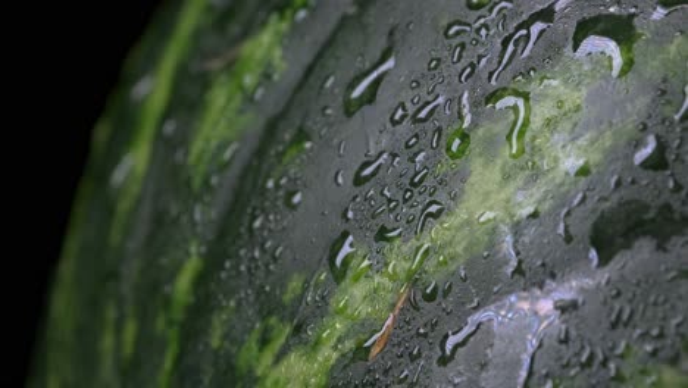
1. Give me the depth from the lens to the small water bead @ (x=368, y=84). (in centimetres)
Roughly 18.8 centimetres.
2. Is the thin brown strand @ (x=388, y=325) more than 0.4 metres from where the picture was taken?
No.
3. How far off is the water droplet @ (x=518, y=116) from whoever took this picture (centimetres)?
Roughly 17.2 centimetres.
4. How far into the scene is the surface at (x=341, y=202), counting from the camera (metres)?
Roughly 0.182 metres.
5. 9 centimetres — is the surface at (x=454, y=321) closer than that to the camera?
No.
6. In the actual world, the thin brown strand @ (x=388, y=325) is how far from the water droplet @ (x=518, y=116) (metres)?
Roughly 0.031 metres.
